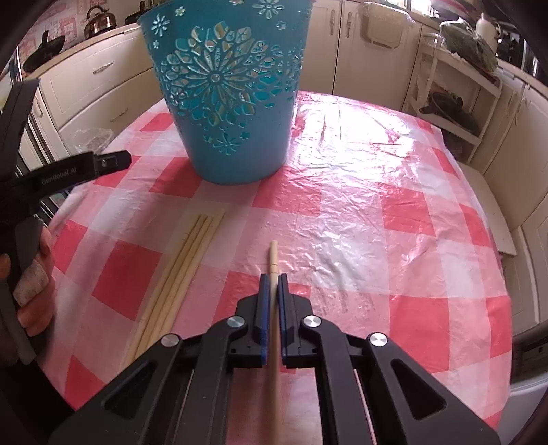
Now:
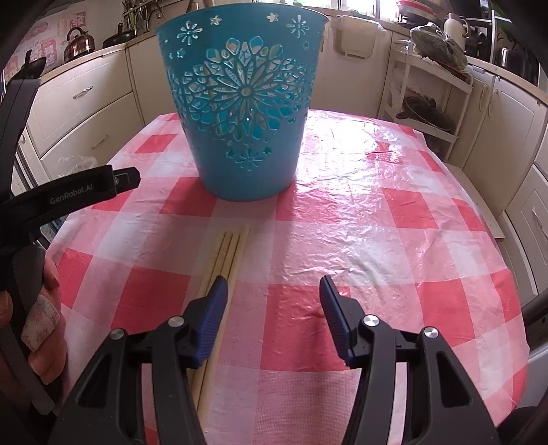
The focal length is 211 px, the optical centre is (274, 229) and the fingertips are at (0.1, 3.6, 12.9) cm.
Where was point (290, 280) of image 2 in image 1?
[250, 270]
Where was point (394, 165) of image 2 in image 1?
[399, 159]
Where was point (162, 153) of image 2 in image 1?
[163, 132]
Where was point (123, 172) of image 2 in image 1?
[111, 155]
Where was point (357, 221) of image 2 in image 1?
[340, 216]
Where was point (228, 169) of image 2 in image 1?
[208, 153]
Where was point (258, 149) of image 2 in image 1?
[234, 134]
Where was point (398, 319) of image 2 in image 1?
[358, 332]
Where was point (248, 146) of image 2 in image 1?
[224, 131]
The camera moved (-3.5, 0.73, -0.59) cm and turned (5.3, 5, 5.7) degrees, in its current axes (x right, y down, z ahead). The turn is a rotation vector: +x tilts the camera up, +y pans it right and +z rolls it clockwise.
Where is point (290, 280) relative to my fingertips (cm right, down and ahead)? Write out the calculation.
In image 1: (250, 270)
Lens distortion: small
Without the rotation = (250, 270) rotated by (-5.3, -5, -5.7) degrees = (236, 295)
Parallax in x = 236 - 290 = -54 px
Pixels from centre = 236 - 274 = -38 px
Depth = (focal length · move right - pixels from centre · move ahead) / parallax = (211 · (-3.5) - (-38) · (-0.59)) / (-54) = (-738.5 - 22.42) / (-54) = -760.92 / (-54) = 14.1 cm
Right of the camera = (x - centre x) · depth / focal length = (290 - 274) · 14.1 / 211 = 1.1 cm
Down from the camera = (y - centre y) · depth / focal length = (280 - 229) · 14.1 / 211 = 3.4 cm
Offset = (right, down, depth) - fingertips = (1.1, 3.4, 14.1) - (0.1, 3.6, 12.9) = (1.0, -0.2, 1.2) cm
Between the fingers? maybe
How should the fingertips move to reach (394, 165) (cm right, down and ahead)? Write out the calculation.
In image 1: (399, 159)
Lens distortion: significant, but it mostly cancels in the depth
Without the rotation = (399, 159) rotated by (-5.3, -5, -5.7) degrees = (366, 172)
Parallax in x = 366 - 394 = -28 px
Pixels from centre = 366 - 274 = 92 px
Depth = (focal length · move right - pixels from centre · move ahead) / parallax = (211 · (-3.5) - 92 · (-0.59)) / (-28) = (-738.5 - (-54.28)) / (-28) = -684.22 / (-28) = 24.4 cm
Right of the camera ≈ 16.4 cm
Down from the camera ≈ -8.7 cm
Offset = (right, down, depth) - fingertips = (16.4, -8.7, 24.4) - (0.1, 3.6, 12.9) = (16.3, -12.3, 11.5) cm
Between the fingers? no
